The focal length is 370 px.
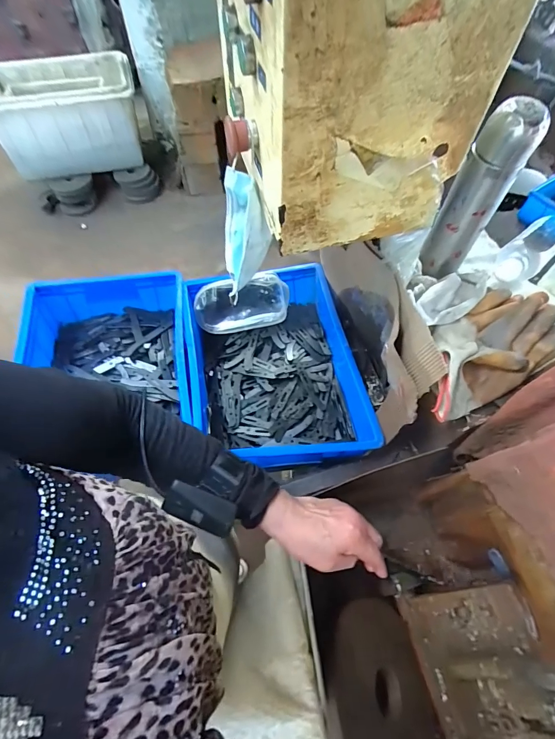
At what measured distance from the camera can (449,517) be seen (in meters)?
0.547

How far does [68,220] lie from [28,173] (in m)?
0.296

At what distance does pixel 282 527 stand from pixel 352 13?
1.455 feet

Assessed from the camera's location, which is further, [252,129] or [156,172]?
[156,172]

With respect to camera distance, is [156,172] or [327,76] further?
[156,172]

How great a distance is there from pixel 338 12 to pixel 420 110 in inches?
4.40

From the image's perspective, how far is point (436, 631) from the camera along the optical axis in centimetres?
48.6

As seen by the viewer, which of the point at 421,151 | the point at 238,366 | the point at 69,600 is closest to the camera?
the point at 69,600

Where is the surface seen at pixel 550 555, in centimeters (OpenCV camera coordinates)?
(26.4, 18.0, 35.6)

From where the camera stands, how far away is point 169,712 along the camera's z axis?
20.7cm

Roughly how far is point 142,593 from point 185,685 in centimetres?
6.2

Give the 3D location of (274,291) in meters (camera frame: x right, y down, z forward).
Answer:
(-0.006, -0.163, 0.769)

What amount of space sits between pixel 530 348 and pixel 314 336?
0.405 metres

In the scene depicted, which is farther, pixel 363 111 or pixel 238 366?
pixel 238 366

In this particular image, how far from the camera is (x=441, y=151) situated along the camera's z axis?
371mm

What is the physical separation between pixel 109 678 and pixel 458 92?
49.6cm

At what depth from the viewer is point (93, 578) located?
0.218m

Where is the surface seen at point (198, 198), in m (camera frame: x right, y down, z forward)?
(-0.429, -0.932, 2.010)

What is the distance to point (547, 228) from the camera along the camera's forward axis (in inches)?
25.67

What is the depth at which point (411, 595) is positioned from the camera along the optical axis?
52.3 cm

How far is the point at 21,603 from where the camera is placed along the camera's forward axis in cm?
18.7

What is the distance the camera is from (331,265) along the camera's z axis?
875 mm

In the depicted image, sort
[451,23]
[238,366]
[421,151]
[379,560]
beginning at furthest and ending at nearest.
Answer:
[238,366], [379,560], [421,151], [451,23]
